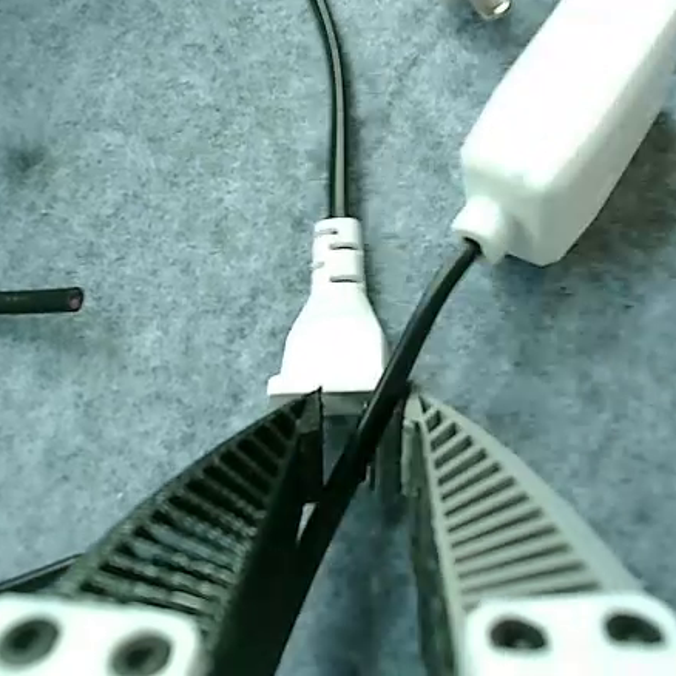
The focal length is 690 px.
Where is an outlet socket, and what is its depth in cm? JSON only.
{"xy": [573, 104], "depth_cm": 11.3}
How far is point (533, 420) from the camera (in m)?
0.125
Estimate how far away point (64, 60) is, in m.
0.175
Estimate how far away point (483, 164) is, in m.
0.116
